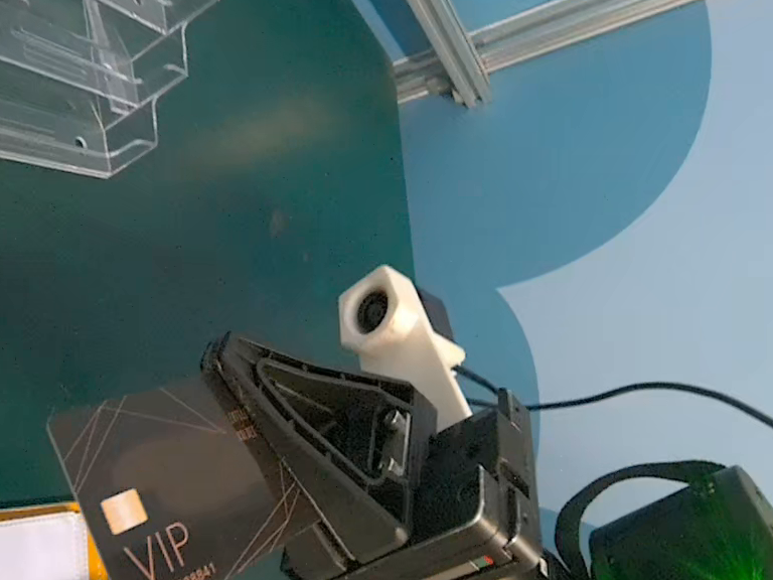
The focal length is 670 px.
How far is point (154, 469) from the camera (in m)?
0.192
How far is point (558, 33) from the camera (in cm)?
75.6
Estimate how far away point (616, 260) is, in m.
0.690
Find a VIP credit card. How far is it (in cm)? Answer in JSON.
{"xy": [188, 498], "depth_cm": 19.3}
